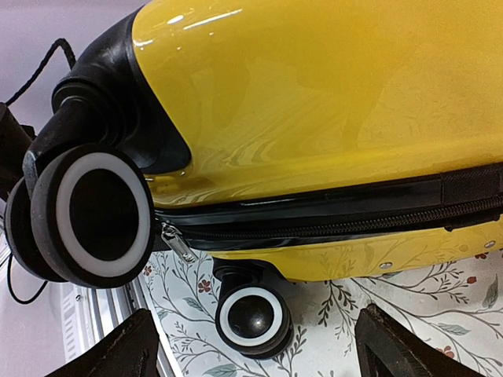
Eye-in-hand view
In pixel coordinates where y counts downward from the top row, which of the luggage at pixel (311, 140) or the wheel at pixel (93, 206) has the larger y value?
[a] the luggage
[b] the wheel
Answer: [b]
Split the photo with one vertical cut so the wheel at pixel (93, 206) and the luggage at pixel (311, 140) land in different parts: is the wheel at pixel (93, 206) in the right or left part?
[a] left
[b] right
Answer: [a]
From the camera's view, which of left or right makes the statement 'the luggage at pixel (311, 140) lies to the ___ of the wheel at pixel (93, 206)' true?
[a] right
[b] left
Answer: [a]
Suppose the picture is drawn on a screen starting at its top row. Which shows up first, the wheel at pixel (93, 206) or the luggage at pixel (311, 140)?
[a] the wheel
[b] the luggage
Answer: [b]
